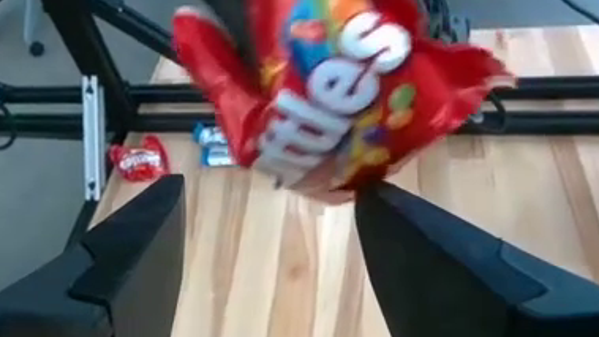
Question: Where does the red candy at (361, 90) sit laterally compared with the fingertips? (in centimetres)
Answer: 1.0 right

Question: Tell me the distance from the viewpoint to the red candy at (361, 90). (in centimetres) Digits only.
Answer: 8.5

